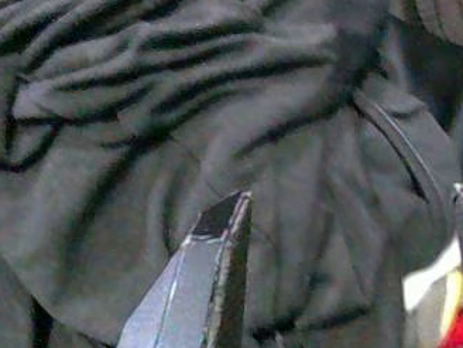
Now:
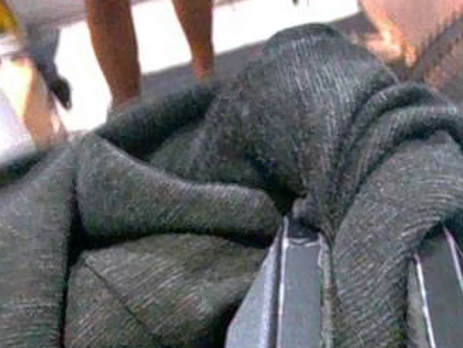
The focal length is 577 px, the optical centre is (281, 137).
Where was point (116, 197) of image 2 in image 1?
moved
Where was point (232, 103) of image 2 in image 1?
moved
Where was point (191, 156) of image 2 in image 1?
moved
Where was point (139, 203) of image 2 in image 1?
moved
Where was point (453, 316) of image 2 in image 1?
on the gripper
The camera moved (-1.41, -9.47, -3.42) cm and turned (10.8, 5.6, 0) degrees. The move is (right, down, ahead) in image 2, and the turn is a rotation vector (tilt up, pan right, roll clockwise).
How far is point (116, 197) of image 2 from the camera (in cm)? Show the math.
Match in image 1: it moved, so can't triangulate
Depth by eye ≈ 10.6 cm
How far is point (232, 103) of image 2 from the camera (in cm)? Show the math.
Match in image 1: it moved, so can't triangulate
Depth by eye ≈ 10.6 cm
